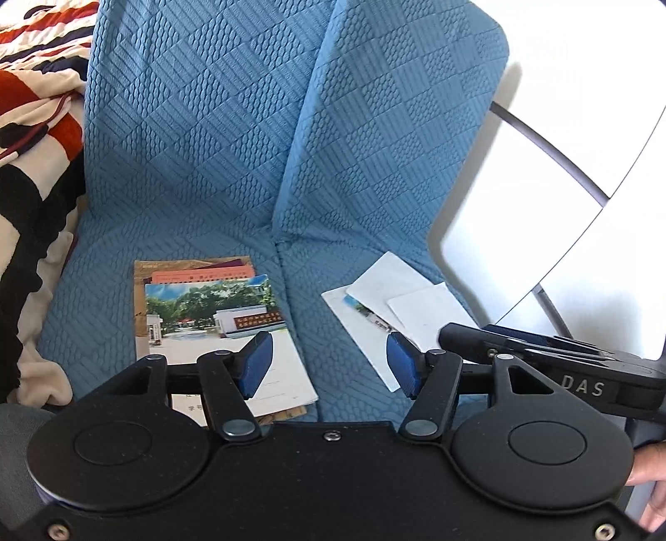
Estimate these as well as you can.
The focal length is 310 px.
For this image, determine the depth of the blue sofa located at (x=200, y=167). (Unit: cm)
45.4cm
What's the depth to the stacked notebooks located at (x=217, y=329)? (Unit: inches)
13.3in
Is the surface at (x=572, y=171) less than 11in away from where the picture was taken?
no
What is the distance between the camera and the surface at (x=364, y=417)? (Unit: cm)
36.4cm
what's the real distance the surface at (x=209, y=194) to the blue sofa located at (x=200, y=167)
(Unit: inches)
2.1in
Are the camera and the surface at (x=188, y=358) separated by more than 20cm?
yes
